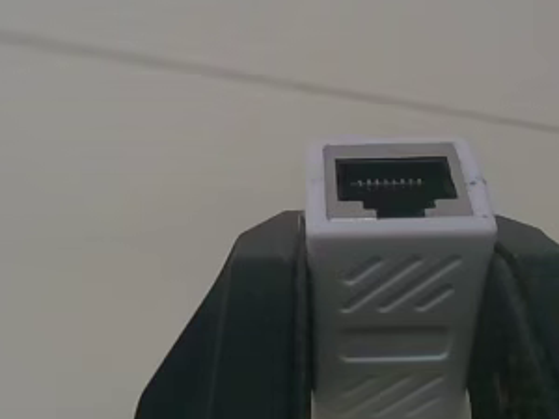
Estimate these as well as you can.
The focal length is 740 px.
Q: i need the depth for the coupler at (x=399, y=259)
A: In this image, the depth of the coupler at (x=399, y=259) is roughly 3.1 inches.
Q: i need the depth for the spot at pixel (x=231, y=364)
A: In this image, the depth of the spot at pixel (x=231, y=364) is roughly 2.6 inches.
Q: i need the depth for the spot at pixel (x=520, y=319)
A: In this image, the depth of the spot at pixel (x=520, y=319) is roughly 2.7 inches.
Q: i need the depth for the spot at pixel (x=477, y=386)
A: In this image, the depth of the spot at pixel (x=477, y=386) is roughly 3.3 inches.
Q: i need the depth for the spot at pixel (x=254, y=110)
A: In this image, the depth of the spot at pixel (x=254, y=110) is roughly 7.5 inches.
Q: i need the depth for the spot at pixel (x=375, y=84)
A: In this image, the depth of the spot at pixel (x=375, y=84) is roughly 8.0 inches.
